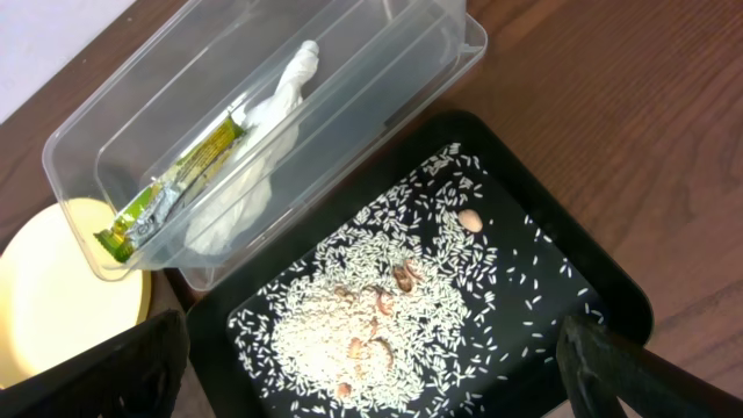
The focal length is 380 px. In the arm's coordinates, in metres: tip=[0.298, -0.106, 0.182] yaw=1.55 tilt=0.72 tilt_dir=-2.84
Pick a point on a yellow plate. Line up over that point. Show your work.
Yellow plate: at (65, 309)
Spot straight below the gripper: (439, 317)
Offset right in the image ≈ -0.351 m
Offset up in the image ≈ 0.002 m
Image right, in the arm's axes = (cos(yaw), sin(yaw)) = (cos(1.55), sin(1.55)) = (0.021, 1.000)
Image up, in the arm's axes = (-sin(yaw), cos(yaw)) = (-1.000, 0.021)
Move = offset right × image right + offset up × image up = -0.351 × (0.021, 1.000) + 0.002 × (-1.000, 0.021) = (-0.009, -0.351) m
Target = tip + move = (0.298, -0.106) + (-0.009, -0.351) = (0.289, -0.457) m
Length of the move = √((-0.009)² + (-0.351)²) = 0.351 m
Lined up before the move (within 0.02 m)? 0.351 ≥ 0.02, so no
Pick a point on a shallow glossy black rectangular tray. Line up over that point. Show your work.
Shallow glossy black rectangular tray: at (525, 396)
Spot straight below the gripper: (439, 317)
Offset right in the image ≈ 0.054 m
Offset up in the image ≈ -0.049 m
Image right, in the arm's axes = (cos(yaw), sin(yaw)) = (cos(1.55), sin(1.55)) = (0.021, 1.000)
Image up, in the arm's axes = (-sin(yaw), cos(yaw)) = (-1.000, 0.021)
Move = offset right × image right + offset up × image up = 0.054 × (0.021, 1.000) + (-0.049) × (-1.000, 0.021) = (0.050, 0.053) m
Target = tip + move = (0.298, -0.106) + (0.050, 0.053) = (0.348, -0.053) m
Length of the move = √(0.050² + 0.053²) = 0.073 m
Lined up before the move (within 0.02 m)? 0.073 ≥ 0.02, so no
